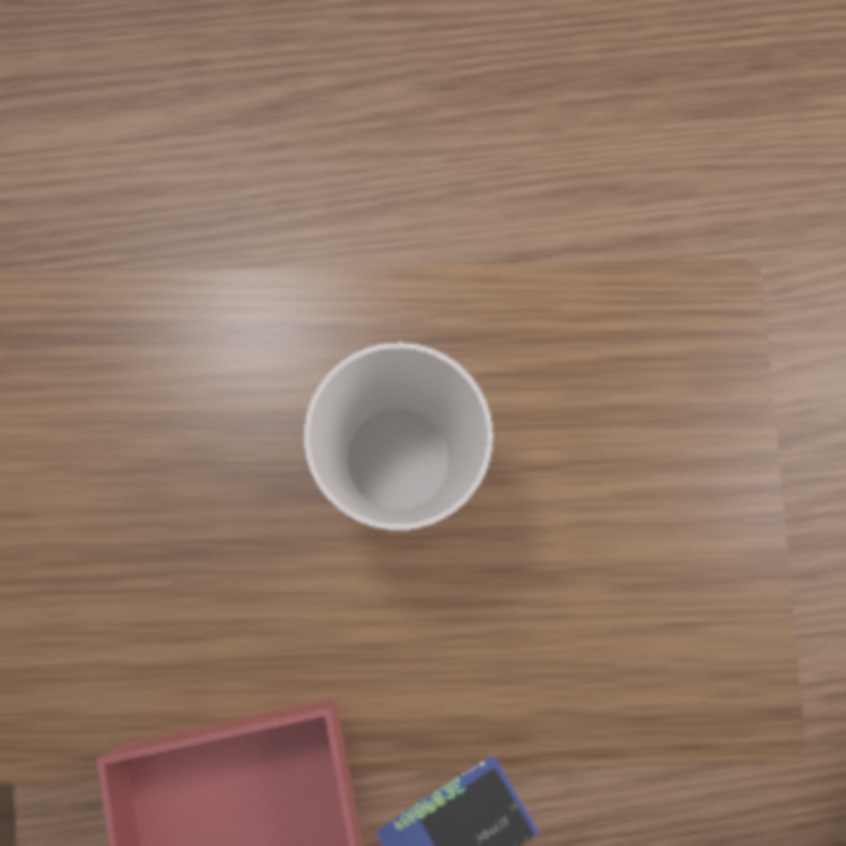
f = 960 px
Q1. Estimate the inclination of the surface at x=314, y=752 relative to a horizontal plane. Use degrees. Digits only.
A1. 0

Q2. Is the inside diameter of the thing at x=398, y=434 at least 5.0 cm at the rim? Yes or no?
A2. yes

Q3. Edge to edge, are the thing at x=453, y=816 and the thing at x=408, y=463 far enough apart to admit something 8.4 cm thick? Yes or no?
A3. yes

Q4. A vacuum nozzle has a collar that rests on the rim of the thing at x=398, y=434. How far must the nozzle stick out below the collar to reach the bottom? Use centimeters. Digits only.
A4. 11.8

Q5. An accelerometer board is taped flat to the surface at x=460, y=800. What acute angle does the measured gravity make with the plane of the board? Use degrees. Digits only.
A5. 90

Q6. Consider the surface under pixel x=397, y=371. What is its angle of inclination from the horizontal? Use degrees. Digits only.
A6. 83

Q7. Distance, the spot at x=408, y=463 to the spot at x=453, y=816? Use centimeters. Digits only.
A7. 22.0

